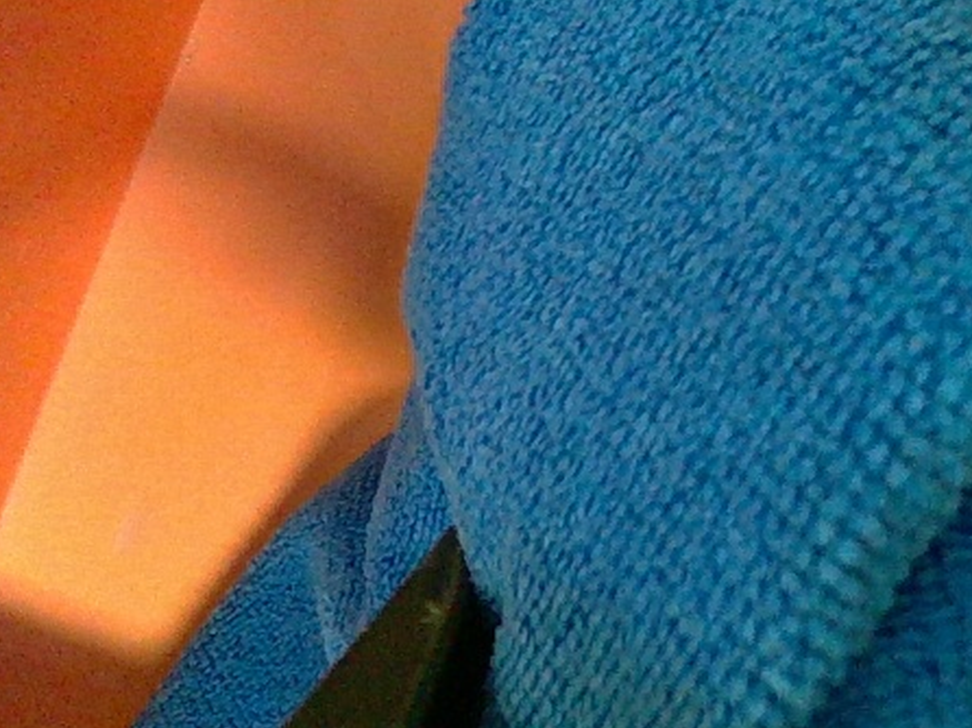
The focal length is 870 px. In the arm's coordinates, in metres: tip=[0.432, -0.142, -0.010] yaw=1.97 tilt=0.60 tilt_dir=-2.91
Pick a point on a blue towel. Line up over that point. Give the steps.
Blue towel: at (770, 323)
Where the gripper would land: (598, 551)
Error right in the image ≈ 0.003 m
Error up in the image ≈ 0.024 m
Image right, in the arm's axes = (cos(yaw), sin(yaw)) = (cos(1.97), sin(1.97)) = (-0.389, 0.921)
Image up, in the arm's axes = (-sin(yaw), cos(yaw)) = (-0.921, -0.389)
Move = error right · image right + error up · image up = 0.003 · (-0.389, 0.921) + 0.024 · (-0.921, -0.389) = (-0.023, -0.007) m
Target = tip + move = (0.432, -0.142) + (-0.023, -0.007) = (0.409, -0.149) m
Distance to move = √((-0.023)² + (-0.007)²) = 0.024 m
Lined up to begin with (within 0.02 m)? 0.024 ≥ 0.02, so no
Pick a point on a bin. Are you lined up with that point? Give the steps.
Bin: at (96, 258)
Where the gripper would land: (598, 551)
Error right in the image ≈ -0.089 m
Error up in the image ≈ 0.046 m
Image right, in the arm's axes = (cos(yaw), sin(yaw)) = (cos(1.97), sin(1.97)) = (-0.389, 0.921)
Image up, in the arm's axes = (-sin(yaw), cos(yaw)) = (-0.921, -0.389)
Move = error right · image right + error up · image up = -0.089 · (-0.389, 0.921) + 0.046 · (-0.921, -0.389) = (-0.008, -0.100) m
Target = tip + move = (0.432, -0.142) + (-0.008, -0.100) = (0.424, -0.242) m
Distance to move = √((-0.008)² + (-0.100)²) = 0.100 m
Lined up (within 0.02 m)? 0.100 ≥ 0.02, so no
